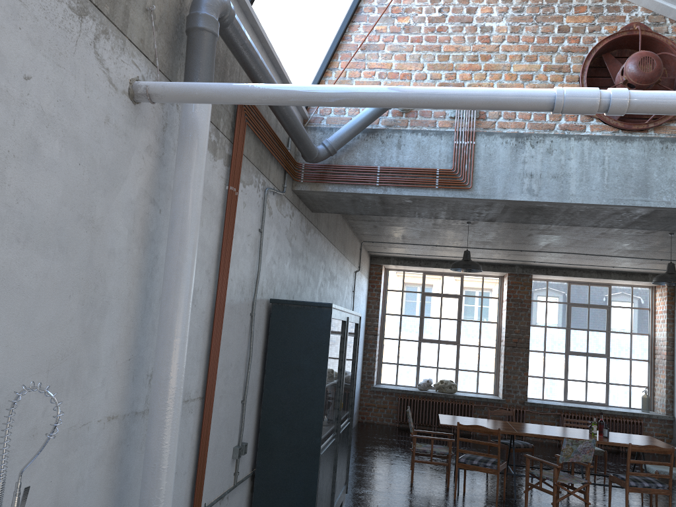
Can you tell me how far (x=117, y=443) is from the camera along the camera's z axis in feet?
9.20

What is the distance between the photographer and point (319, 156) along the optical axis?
18.4 ft

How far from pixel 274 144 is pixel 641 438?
22.8ft

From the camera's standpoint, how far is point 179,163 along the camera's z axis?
114 inches

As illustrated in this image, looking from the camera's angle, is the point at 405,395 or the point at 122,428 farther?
the point at 405,395

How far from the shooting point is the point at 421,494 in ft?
25.6

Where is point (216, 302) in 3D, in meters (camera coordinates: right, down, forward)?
(-0.80, 0.33, 3.89)

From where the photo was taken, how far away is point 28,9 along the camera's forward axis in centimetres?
202

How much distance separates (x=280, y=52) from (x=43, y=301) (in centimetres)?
350

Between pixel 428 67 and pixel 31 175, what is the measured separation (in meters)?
4.67

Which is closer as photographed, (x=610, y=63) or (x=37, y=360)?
(x=37, y=360)

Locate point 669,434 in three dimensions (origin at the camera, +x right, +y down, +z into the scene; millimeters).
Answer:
(7155, 3909, 12628)

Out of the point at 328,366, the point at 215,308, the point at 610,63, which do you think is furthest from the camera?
the point at 610,63

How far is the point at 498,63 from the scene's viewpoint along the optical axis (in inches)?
231

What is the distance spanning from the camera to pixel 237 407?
461 cm

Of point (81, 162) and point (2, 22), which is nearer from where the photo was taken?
point (2, 22)

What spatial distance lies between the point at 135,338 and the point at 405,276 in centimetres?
1211

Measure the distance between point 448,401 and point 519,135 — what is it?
901 centimetres

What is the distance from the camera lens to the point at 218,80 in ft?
12.4

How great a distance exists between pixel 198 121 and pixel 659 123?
4.57 meters

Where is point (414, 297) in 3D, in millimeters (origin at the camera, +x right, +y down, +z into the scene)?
(1919, 1095, 14607)

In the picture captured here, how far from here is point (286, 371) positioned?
5.10m

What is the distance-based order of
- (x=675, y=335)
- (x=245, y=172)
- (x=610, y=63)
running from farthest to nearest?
(x=675, y=335), (x=610, y=63), (x=245, y=172)
